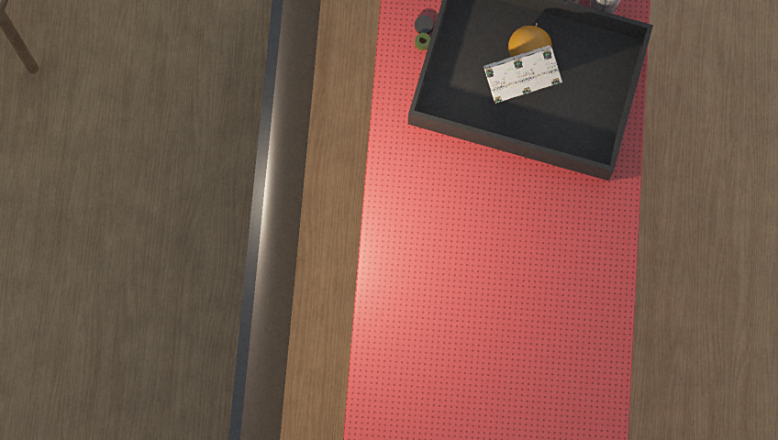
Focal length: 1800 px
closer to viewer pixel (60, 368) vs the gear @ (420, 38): gear @ (420, 38)
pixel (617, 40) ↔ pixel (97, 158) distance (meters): 1.4
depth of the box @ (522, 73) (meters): 3.4
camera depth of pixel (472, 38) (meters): 3.5
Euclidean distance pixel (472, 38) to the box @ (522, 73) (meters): 0.2
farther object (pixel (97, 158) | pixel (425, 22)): pixel (97, 158)
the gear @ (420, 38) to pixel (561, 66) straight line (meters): 0.3
